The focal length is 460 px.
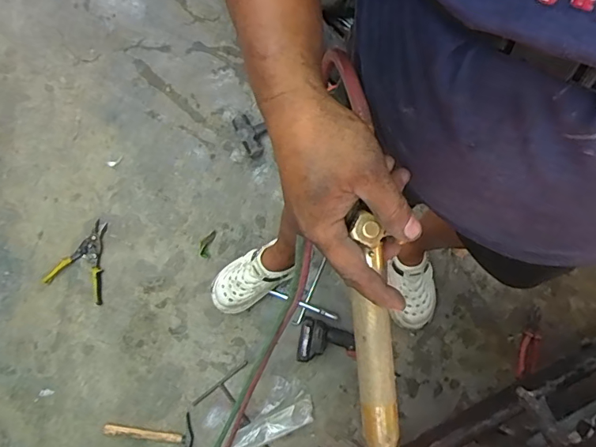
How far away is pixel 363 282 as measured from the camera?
33.1 centimetres

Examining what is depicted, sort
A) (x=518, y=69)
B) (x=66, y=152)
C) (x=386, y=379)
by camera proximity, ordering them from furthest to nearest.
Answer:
(x=66, y=152), (x=386, y=379), (x=518, y=69)

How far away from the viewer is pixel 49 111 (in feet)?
4.527

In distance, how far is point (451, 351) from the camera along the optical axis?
1236mm

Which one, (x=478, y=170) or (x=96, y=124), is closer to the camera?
(x=478, y=170)

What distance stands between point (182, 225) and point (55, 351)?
478 millimetres

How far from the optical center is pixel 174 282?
128.5 cm

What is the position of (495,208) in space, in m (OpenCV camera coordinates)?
(0.140, -0.011, 0.325)

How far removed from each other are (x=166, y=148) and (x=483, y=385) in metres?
1.111

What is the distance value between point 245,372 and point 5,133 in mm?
992

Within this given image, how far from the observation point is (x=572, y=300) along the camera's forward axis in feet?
4.198

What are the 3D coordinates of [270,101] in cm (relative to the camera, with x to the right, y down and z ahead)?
(-1.9, -8.7, 32.6)

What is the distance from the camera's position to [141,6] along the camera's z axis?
1.479 m

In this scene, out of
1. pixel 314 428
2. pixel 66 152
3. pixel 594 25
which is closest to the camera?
pixel 594 25

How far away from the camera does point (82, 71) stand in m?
1.412

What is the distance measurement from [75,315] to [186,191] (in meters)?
0.461

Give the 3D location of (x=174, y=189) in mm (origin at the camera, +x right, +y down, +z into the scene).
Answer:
(-364, -101, 1346)

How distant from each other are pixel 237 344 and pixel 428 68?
1.094 m

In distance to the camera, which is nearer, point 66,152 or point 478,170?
point 478,170

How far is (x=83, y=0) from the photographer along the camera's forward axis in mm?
1501

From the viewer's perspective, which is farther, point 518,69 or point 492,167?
point 492,167

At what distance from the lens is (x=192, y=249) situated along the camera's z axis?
1301 millimetres

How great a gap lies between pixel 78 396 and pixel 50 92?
893 mm
